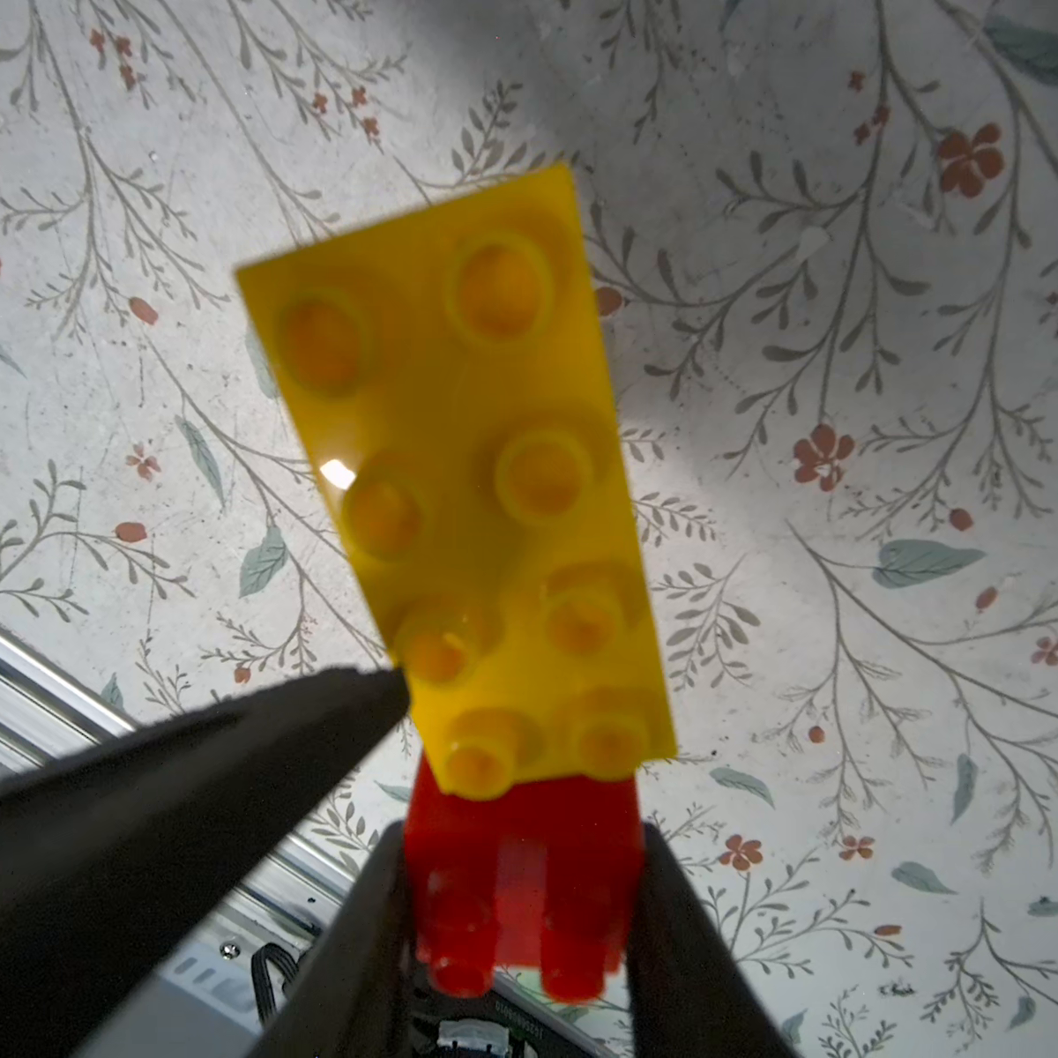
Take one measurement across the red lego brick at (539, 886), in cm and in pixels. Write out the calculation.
True size ≈ 3.1 cm
Opposite edges: (409, 875), (634, 894)
Size in the image = √((634 − 409)² + (894 − 875)²) = 226 px
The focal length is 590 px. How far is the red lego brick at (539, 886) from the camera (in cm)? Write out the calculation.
Depth = focal length × true size / size in the image = 590 × 3.1 / 226 = 8.1 cm
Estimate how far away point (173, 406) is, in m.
0.18
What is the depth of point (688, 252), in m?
0.16
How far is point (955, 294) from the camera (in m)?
0.16
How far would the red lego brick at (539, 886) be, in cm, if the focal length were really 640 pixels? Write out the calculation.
Depth = focal length × true size / size in the image = 640 × 3.1 / 226 = 8.8 cm
